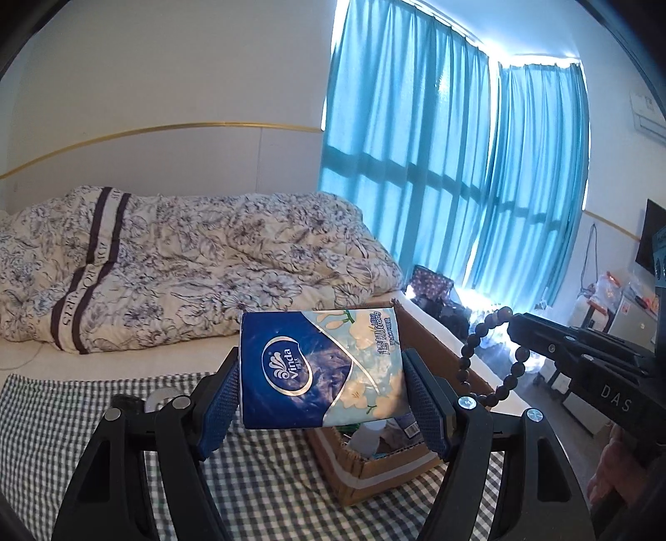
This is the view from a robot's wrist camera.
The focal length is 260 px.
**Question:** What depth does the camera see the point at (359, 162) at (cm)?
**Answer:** The point at (359, 162) sits about 140.8 centimeters away.

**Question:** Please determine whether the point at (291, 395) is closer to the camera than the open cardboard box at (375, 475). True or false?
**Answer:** True.

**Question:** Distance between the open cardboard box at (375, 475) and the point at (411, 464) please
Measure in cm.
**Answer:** Straight line: 4.9 centimeters.

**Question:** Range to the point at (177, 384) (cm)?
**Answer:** Depth: 42.0 centimeters.

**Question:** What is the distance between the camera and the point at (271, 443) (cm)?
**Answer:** It's about 34.4 centimeters away.

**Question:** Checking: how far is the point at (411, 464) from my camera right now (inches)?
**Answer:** Close to 8.9 inches.

